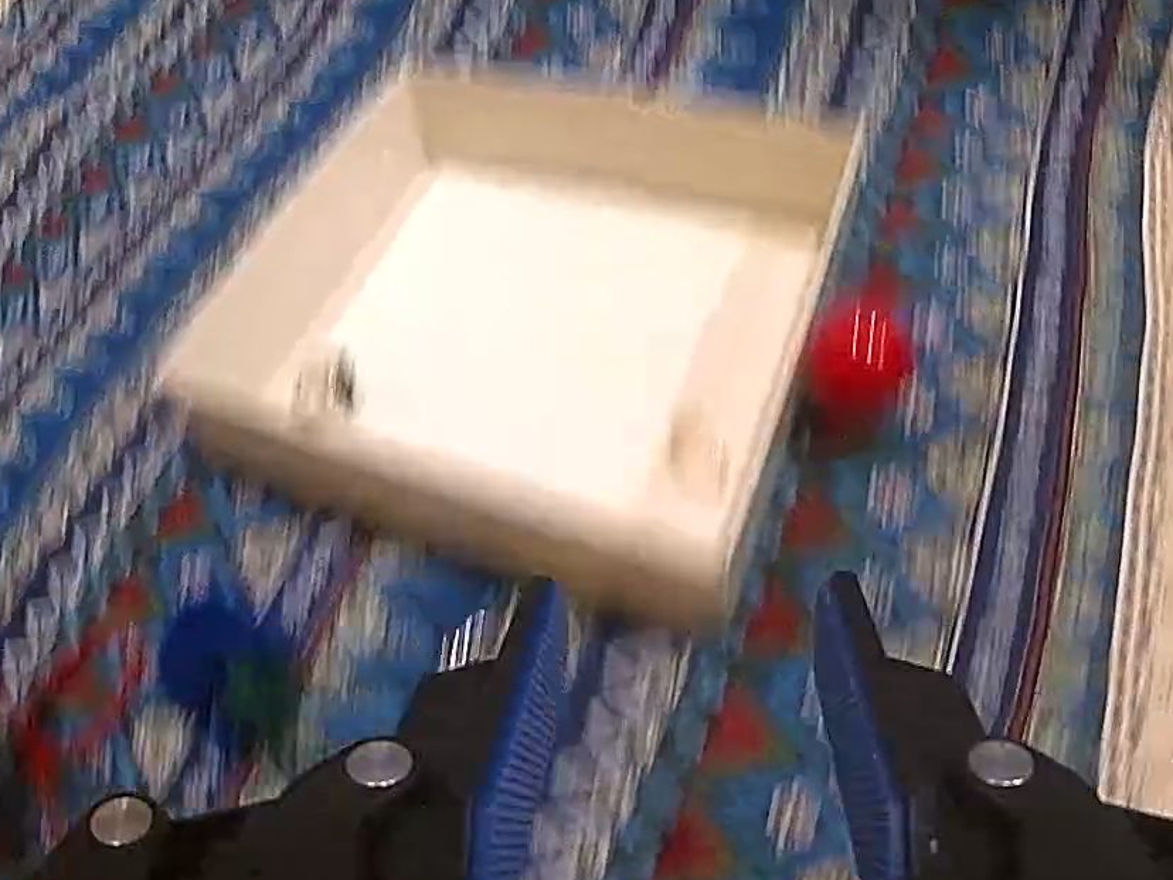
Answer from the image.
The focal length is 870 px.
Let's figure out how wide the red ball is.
3.3 cm.
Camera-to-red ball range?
25.6 cm.
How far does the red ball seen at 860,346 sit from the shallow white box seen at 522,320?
13.2 cm.
